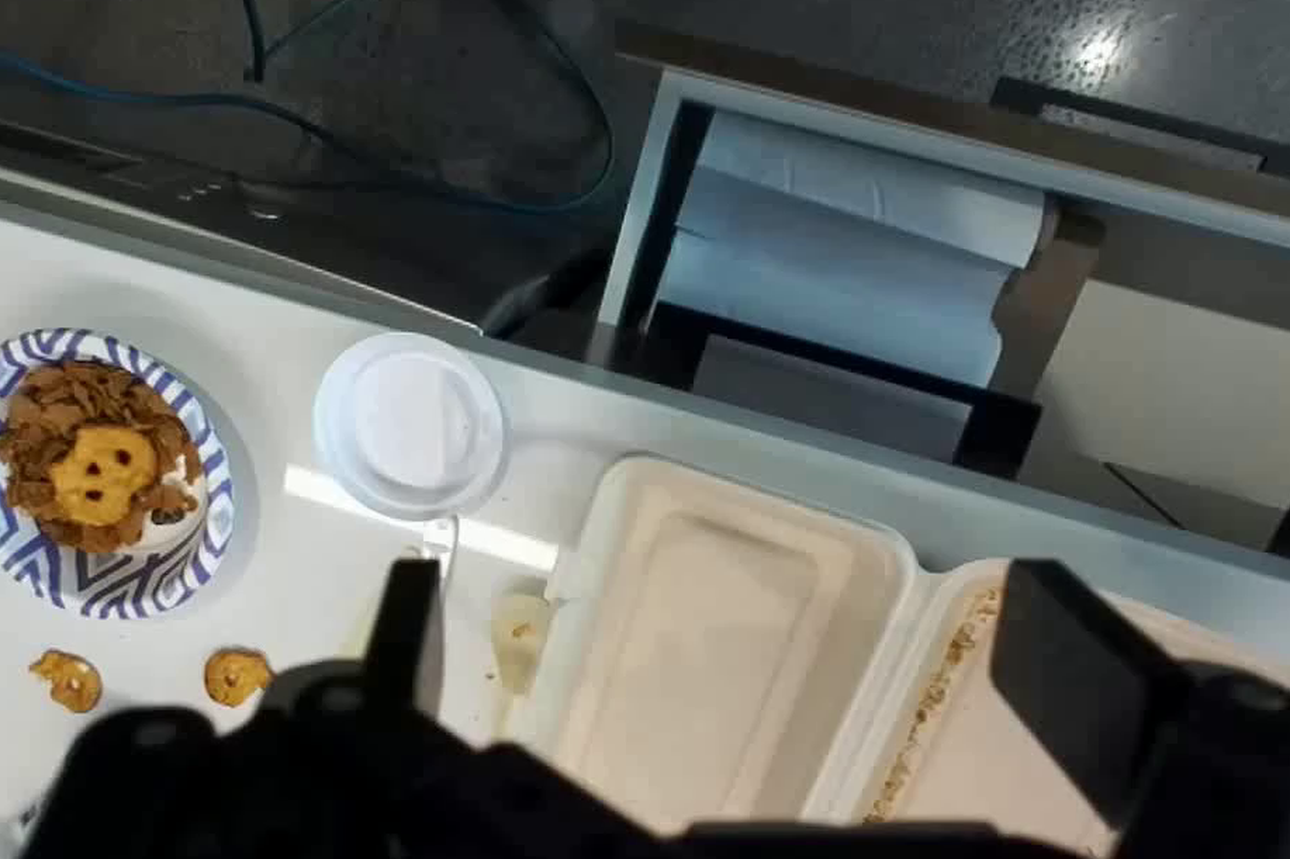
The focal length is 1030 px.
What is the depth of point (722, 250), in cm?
57.6
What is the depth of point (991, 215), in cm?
56.5
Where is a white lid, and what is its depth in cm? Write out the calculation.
Location: (410, 435)
Edge pixels: (314, 426), (502, 426)
Span in pixels = 502 − 314 = 188 px
Actual span ≈ 9.2 cm
Depth = focal length × actual span / span in pixels = 1030 × 9.2 / 188 = 50.4 cm
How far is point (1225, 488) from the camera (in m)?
0.558
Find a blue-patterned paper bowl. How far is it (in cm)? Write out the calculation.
Location: (128, 585)
Edge pixels: (2, 346), (182, 603)
Span in pixels = √((182 − 2)² + (603 − 346)²) = 314 px
Actual span ≈ 15.0 cm
Depth = focal length × actual span / span in pixels = 1030 × 15.0 / 314 = 49.2 cm
